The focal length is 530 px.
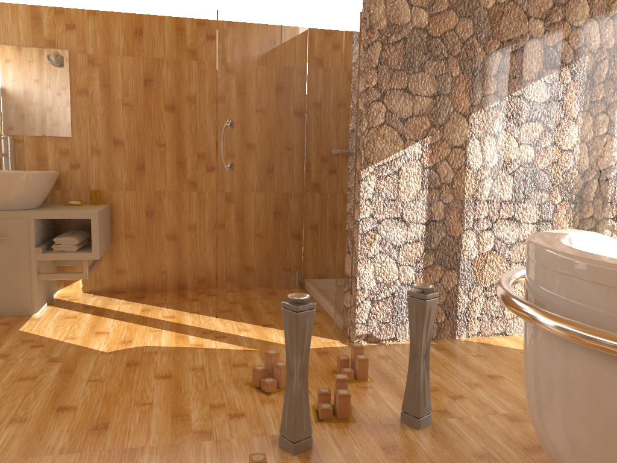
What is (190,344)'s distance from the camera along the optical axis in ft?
8.30

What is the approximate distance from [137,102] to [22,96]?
66 centimetres

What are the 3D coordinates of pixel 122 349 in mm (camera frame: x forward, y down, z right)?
(2439, 540, -851)

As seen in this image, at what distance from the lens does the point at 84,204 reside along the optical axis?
3.30m

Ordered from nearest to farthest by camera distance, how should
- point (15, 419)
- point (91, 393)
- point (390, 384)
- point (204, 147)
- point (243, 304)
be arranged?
point (15, 419) < point (91, 393) < point (390, 384) < point (243, 304) < point (204, 147)

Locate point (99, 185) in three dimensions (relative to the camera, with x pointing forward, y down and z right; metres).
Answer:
(3.38, -0.29, -1.32)

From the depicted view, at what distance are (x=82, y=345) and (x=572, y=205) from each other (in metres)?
2.50

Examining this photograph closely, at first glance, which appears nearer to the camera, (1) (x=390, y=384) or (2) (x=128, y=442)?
(2) (x=128, y=442)

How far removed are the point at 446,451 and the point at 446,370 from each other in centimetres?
67

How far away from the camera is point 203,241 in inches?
141

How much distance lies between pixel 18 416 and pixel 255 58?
6.90ft

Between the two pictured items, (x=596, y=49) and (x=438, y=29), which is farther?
(x=596, y=49)

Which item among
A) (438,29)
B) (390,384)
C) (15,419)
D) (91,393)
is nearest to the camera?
(15,419)

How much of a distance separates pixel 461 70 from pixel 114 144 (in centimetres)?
213

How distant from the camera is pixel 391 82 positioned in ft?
7.96

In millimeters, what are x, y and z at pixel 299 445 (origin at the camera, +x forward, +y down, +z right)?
(1608, 643, -26)

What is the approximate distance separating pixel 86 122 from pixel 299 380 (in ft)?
8.04

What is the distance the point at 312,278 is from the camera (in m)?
3.78

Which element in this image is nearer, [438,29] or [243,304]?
[438,29]

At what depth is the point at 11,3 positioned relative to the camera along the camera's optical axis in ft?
10.3

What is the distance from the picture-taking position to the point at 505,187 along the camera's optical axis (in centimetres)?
263

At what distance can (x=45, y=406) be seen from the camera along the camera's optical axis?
1873mm

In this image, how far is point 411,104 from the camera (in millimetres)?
2462
